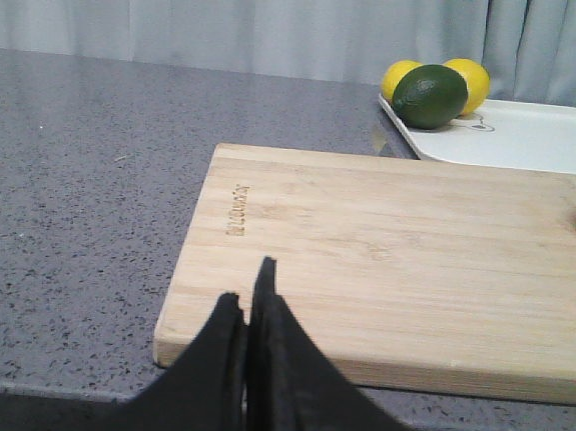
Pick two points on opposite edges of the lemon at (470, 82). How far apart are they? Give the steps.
Actual size ≈ 6.1 cm
Opposite edges: (462, 58), (478, 105)
Size in the image = sqrt((478 - 462)^2 + (105 - 58)^2) = 50 px
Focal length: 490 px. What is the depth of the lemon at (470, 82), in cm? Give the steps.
Distance from the camera = focal length * actual size / size in the image = 490 * 6.1 / 50 = 59.8 cm
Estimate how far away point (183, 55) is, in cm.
74.6
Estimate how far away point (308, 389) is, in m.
0.077
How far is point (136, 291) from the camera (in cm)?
24.5
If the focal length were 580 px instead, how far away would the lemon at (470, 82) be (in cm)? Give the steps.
Distance from the camera = focal length * actual size / size in the image = 580 * 6.1 / 50 = 70.8 cm
